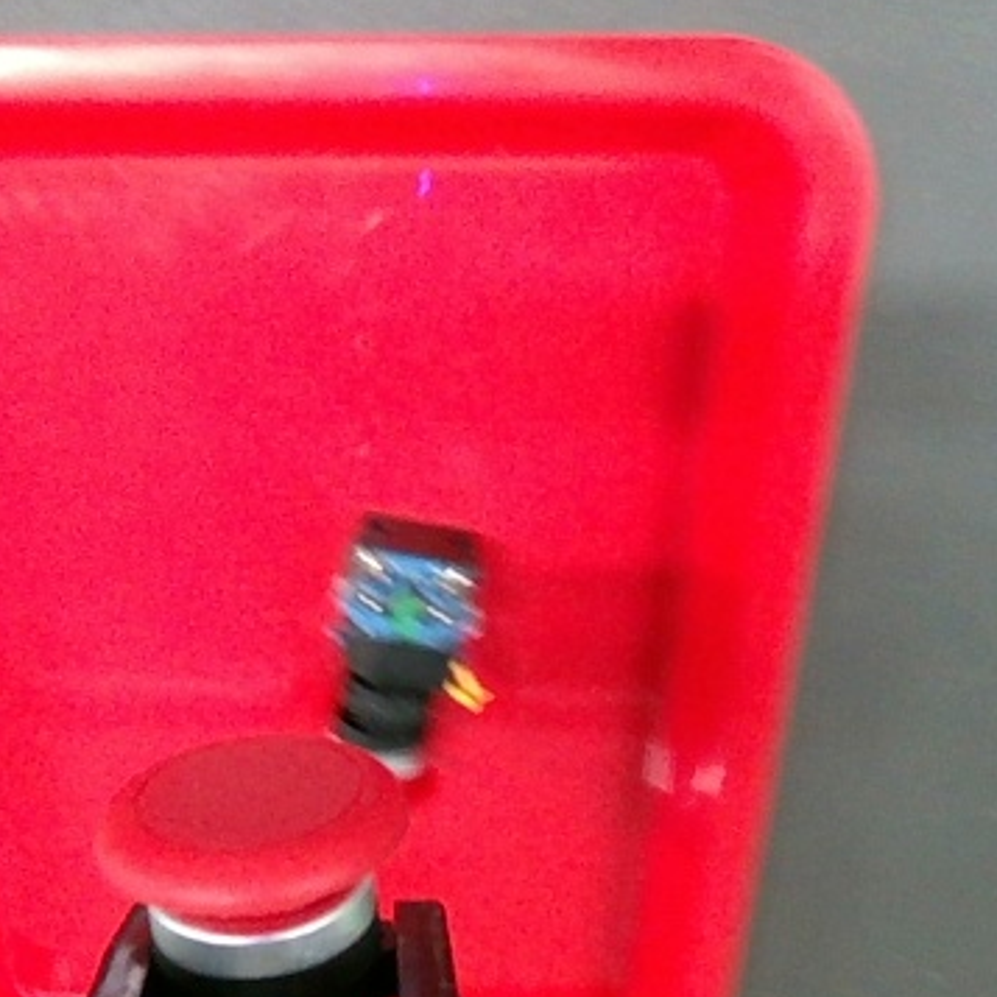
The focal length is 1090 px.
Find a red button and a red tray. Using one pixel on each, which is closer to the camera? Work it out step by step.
Red button: pixel (247, 833), depth: about 13.6 cm
Red tray: pixel (110, 316), depth: about 28.3 cm
Comparison: 13.6 < 28.3
Closer to the camera: red button
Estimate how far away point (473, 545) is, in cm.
29.3
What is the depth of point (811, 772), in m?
0.33
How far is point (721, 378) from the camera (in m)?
0.28
